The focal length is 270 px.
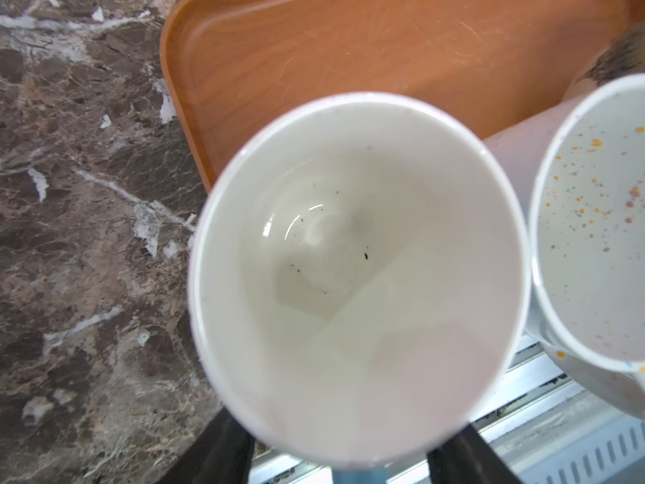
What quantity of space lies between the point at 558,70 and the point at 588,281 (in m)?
0.139

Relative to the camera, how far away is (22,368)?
15.8 centimetres

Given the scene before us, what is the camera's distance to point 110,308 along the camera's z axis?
160mm

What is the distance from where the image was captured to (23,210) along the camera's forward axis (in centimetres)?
15.4

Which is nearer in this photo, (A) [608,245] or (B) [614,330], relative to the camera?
(B) [614,330]

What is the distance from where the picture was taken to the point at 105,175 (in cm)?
15.6

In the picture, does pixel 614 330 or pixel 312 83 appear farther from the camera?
pixel 312 83

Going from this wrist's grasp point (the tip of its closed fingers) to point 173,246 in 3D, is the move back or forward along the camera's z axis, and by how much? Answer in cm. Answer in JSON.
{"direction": "forward", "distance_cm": 6.7}

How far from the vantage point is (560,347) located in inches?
3.38

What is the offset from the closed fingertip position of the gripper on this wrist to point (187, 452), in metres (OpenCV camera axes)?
(-0.036, -0.004, -0.028)

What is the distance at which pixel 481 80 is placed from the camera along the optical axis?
0.170 metres

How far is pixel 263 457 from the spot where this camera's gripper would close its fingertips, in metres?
0.117

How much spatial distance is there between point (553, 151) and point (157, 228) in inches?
7.20

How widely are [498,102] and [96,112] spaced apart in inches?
9.47

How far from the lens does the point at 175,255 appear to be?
0.162 metres

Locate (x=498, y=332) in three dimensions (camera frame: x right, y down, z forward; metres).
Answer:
(0.046, 0.022, 0.068)

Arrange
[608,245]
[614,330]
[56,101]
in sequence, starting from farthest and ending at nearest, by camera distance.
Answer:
1. [56,101]
2. [608,245]
3. [614,330]

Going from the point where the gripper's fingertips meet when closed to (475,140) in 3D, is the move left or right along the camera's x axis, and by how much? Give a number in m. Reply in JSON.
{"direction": "right", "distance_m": 0.032}

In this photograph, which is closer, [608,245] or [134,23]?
[608,245]

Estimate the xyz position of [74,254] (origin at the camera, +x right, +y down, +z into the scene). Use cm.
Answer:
(-13.6, 0.7, 15.7)

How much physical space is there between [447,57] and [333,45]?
0.073m

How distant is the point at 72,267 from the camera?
0.157 m

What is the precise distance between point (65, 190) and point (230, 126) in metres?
0.094

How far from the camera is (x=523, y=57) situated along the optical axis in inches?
6.77

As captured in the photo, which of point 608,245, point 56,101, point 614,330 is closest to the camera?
point 614,330

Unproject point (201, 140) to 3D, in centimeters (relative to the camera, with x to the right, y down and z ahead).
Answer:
(-6.6, -5.3, 15.4)

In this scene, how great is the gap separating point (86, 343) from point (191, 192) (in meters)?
0.098
